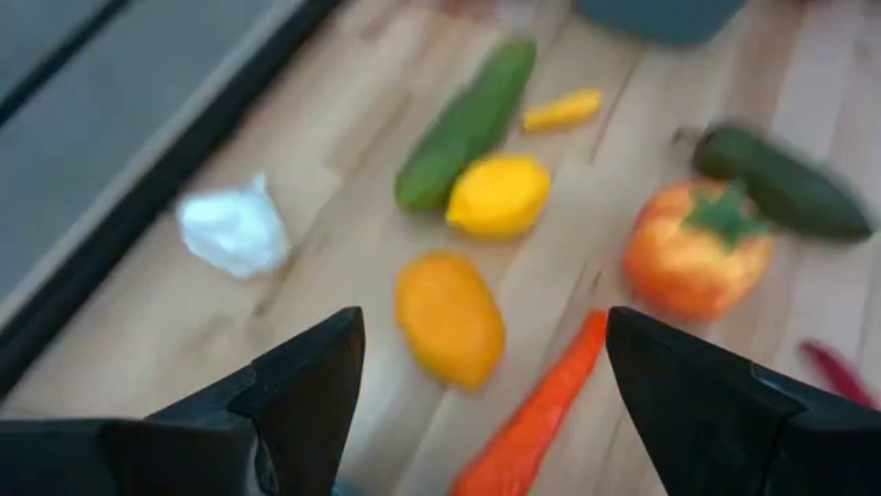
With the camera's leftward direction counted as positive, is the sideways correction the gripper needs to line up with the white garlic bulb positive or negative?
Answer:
positive
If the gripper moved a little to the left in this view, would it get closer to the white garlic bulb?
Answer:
yes
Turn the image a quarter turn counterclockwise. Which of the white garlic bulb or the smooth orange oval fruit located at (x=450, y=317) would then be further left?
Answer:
the white garlic bulb
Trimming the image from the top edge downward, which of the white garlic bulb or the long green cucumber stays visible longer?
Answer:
the white garlic bulb
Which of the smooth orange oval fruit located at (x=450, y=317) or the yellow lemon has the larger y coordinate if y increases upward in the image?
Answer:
the yellow lemon
